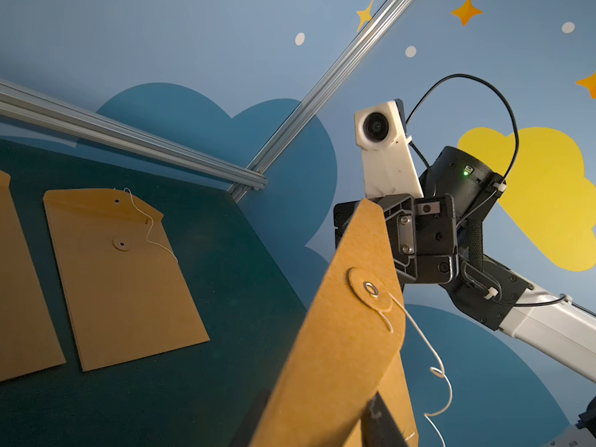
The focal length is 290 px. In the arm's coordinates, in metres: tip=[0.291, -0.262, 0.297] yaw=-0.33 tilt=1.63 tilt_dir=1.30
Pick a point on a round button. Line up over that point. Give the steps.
Round button: pixel (370, 290)
Spot straight below the gripper: (317, 391)
Error right in the picture ≈ -0.004 m
Error up in the picture ≈ 0.020 m
Picture right, in the arm's axes = (cos(yaw), sin(yaw)) = (cos(-0.33), sin(-0.33)) = (0.946, -0.324)
Picture up, in the arm's axes = (-sin(yaw), cos(yaw)) = (0.324, 0.946)
Move = error right · picture right + error up · picture up = -0.004 · (0.946, -0.324) + 0.020 · (0.324, 0.946) = (0.003, 0.020) m
Target = tip + move = (0.291, -0.262) + (0.003, 0.020) = (0.294, -0.242) m
Length of the move = √(0.003² + 0.020²) = 0.02022 m
Lined up before moving (within 0.02 m)? 0.02022 ≥ 0.02, so no
